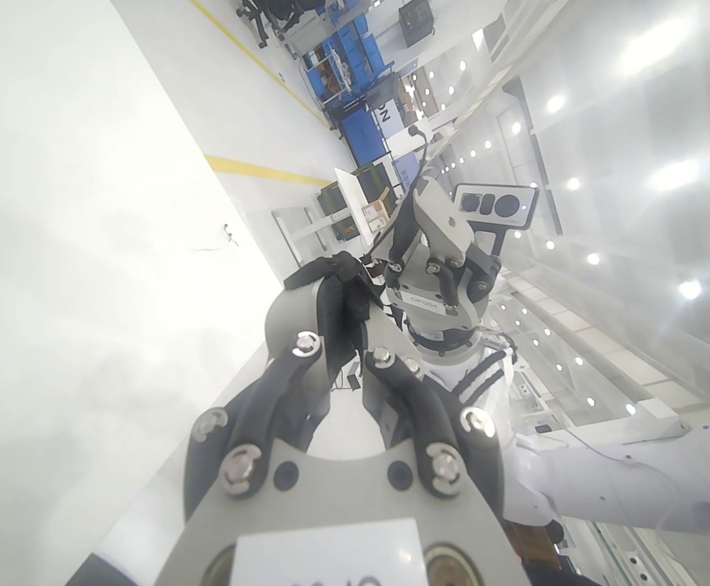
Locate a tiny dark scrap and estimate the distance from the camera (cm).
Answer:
[228,236], 44.6 cm

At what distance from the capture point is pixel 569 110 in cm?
431.3

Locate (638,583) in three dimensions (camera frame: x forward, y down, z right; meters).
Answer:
(3.806, 3.956, 3.863)

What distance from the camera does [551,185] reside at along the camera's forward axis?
5047 mm

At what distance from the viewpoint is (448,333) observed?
0.726 feet

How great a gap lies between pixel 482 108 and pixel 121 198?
732.6 centimetres

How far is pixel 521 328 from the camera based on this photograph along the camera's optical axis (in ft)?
18.839

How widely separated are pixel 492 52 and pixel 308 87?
3475mm

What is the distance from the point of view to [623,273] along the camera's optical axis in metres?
4.400

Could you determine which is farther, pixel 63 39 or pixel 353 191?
pixel 353 191

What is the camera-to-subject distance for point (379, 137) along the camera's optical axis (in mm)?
5190

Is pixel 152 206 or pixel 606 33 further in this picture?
pixel 606 33

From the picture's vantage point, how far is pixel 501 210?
0.222 meters

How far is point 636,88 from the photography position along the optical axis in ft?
11.441

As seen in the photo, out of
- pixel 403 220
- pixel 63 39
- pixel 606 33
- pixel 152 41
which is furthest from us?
pixel 606 33

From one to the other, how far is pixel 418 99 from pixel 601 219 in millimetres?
4289

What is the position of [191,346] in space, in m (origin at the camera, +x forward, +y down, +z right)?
(0.317, 0.064, -0.197)

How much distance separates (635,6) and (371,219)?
15.084 ft
